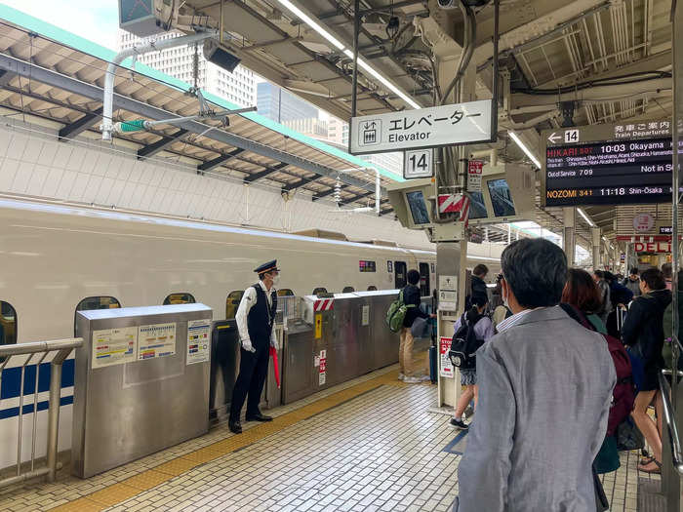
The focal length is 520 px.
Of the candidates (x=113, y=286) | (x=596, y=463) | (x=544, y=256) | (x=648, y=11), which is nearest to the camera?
(x=544, y=256)

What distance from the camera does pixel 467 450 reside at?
156 centimetres

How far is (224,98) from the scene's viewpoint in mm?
12188

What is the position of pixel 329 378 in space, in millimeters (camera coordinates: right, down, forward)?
(-171, 1724, 7277)

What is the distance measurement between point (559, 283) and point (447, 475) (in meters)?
3.30

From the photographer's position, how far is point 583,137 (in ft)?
22.2

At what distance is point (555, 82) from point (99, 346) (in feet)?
25.5

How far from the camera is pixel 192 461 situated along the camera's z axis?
15.0 ft

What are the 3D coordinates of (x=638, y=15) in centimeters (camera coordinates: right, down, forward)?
(379, -307, 662)

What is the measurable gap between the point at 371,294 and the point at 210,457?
4320 mm

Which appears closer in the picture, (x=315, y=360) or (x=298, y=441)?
(x=298, y=441)

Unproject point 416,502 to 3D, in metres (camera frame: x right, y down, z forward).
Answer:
(0.56, 1.86, 3.92)

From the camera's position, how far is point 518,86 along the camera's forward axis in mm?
8484

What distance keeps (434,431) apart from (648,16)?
5.69 meters

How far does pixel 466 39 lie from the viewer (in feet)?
18.2

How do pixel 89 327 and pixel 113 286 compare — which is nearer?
pixel 89 327

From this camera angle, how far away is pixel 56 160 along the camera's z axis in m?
11.7

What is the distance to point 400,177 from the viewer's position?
2148 centimetres

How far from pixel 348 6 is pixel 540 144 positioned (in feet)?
10.4

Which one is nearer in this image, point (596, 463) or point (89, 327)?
point (596, 463)

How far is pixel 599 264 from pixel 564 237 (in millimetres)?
12689

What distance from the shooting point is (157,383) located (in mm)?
4711

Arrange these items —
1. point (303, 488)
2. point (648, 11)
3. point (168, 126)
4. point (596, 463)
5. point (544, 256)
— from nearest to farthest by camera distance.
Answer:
point (544, 256) → point (596, 463) → point (303, 488) → point (648, 11) → point (168, 126)
